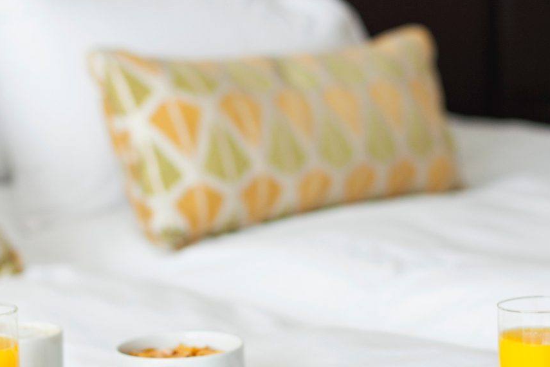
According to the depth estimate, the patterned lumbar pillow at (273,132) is 267 cm from the camera.
